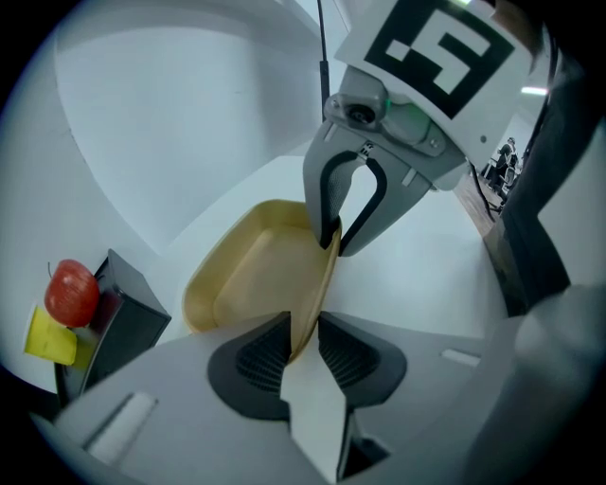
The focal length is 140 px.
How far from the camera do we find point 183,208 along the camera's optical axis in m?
0.41

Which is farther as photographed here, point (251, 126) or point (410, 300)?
point (251, 126)

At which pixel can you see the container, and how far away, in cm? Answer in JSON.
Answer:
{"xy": [252, 275], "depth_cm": 16.4}

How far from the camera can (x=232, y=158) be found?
1.748ft

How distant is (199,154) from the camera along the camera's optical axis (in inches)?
15.41

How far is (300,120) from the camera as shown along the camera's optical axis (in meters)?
0.92

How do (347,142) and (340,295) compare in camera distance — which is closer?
(347,142)

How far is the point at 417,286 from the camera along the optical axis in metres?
0.15

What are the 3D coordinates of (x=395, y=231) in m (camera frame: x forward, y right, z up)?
(0.212, 0.155, 0.017)

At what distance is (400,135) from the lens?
69 millimetres

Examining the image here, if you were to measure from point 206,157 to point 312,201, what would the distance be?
0.53 m

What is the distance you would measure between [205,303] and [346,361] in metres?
0.15

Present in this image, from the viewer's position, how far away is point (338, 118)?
0.288 feet

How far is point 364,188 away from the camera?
312 mm

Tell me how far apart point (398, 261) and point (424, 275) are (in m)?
0.04

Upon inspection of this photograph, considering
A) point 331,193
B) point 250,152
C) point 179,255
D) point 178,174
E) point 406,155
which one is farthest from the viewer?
point 250,152

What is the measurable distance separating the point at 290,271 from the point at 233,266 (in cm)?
7.0

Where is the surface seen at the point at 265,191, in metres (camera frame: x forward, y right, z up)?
(0.344, -0.092, 0.126)
